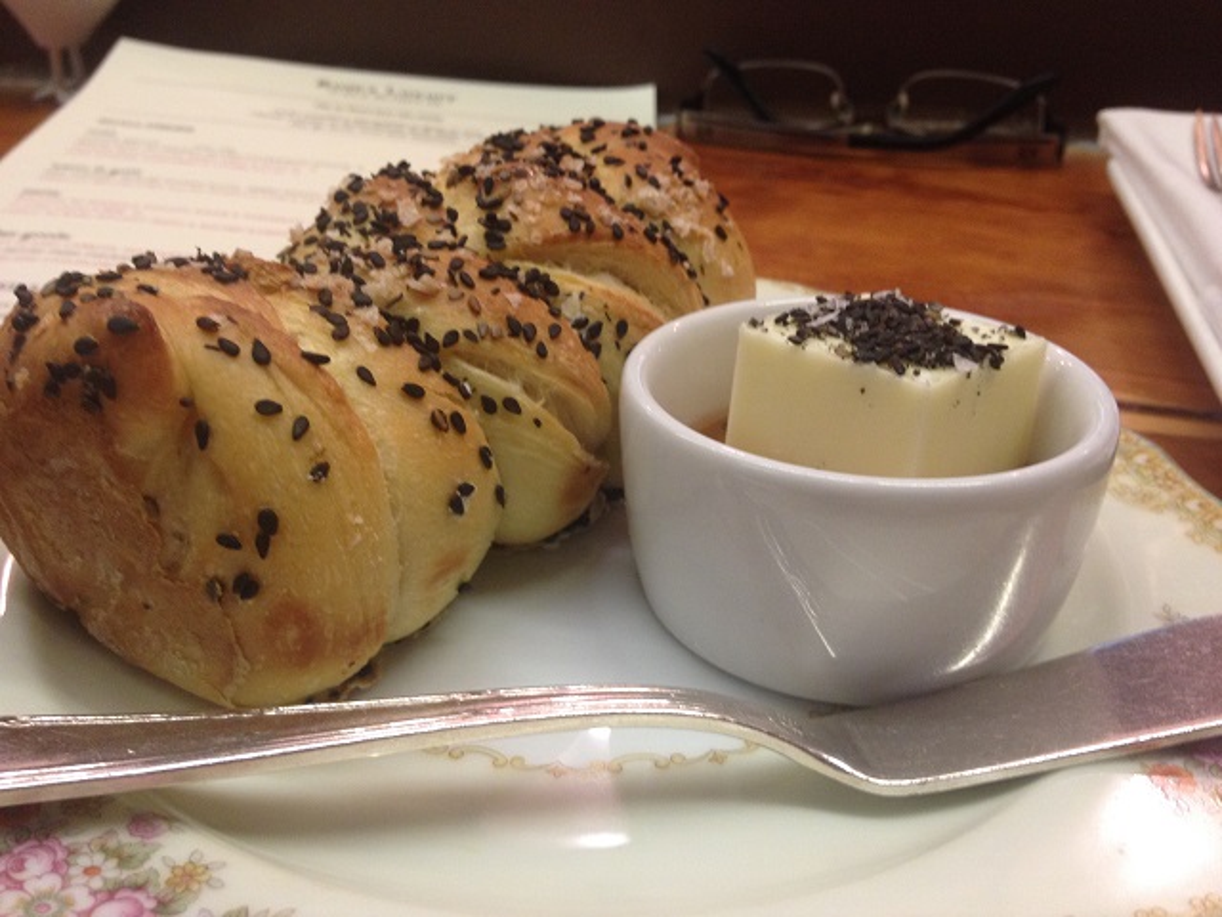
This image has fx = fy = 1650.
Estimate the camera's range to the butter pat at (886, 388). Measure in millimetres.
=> About 234 millimetres.
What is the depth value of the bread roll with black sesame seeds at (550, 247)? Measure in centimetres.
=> Around 26.0 centimetres.
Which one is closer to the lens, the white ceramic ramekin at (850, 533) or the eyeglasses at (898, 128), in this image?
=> The white ceramic ramekin is in front.
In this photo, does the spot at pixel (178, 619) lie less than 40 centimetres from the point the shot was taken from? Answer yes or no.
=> Yes.
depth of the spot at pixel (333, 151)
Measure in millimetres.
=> That's 444 millimetres.
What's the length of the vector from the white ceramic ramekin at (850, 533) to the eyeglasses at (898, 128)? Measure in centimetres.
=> I get 29.2 centimetres.
